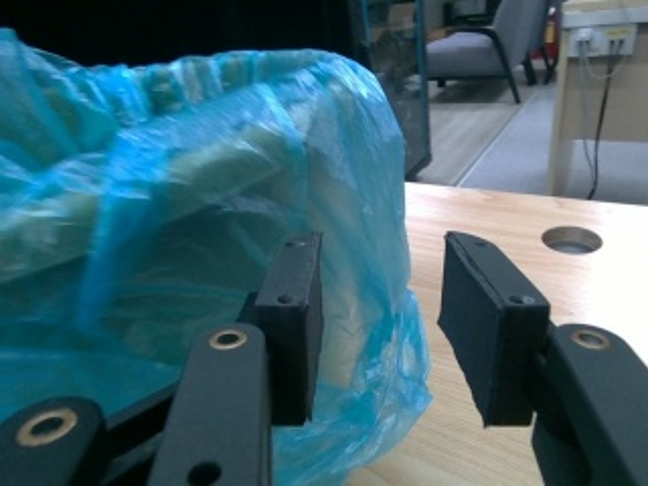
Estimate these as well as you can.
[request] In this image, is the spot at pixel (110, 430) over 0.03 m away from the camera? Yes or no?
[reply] yes
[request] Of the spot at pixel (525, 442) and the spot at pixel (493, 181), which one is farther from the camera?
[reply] In this photo, of the spot at pixel (493, 181) and the spot at pixel (525, 442), the more distant one is the spot at pixel (493, 181).
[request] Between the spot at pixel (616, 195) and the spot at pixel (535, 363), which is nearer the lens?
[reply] Checking the spot at pixel (535, 363) against the spot at pixel (616, 195), the one with less depth is the spot at pixel (535, 363).
